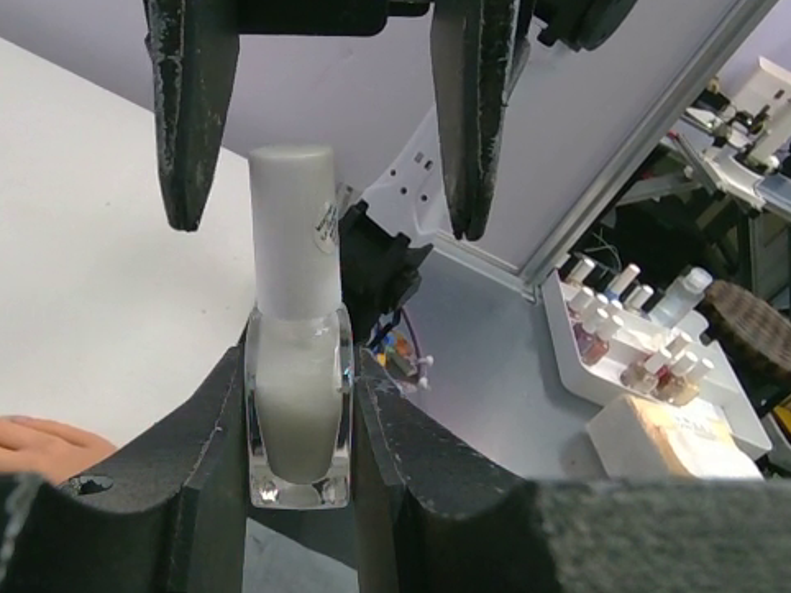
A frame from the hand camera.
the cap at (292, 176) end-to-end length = 3 cm
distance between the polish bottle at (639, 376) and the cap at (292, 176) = 80 cm
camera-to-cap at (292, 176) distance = 11 cm
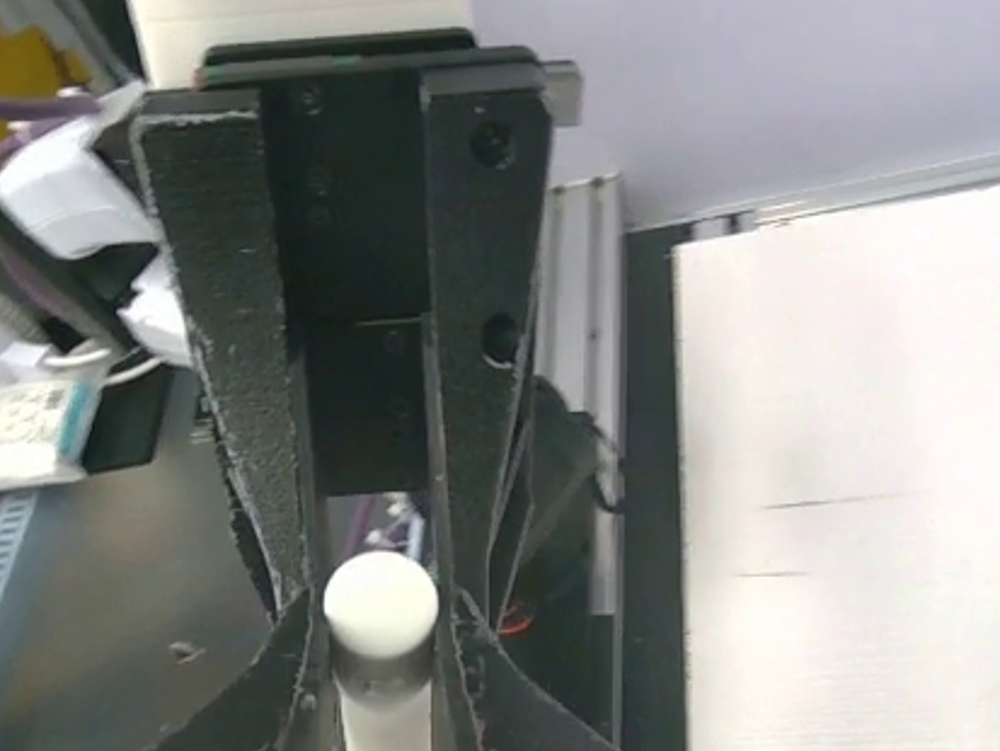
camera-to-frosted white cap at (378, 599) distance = 13 cm
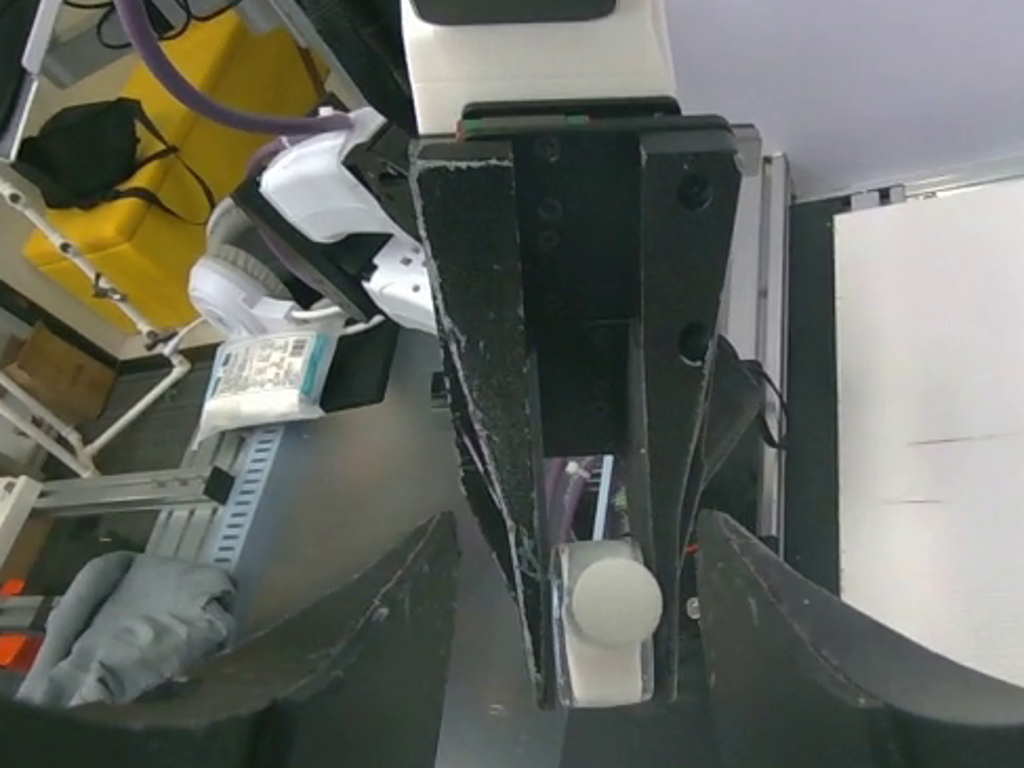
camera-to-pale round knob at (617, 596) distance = 14 cm
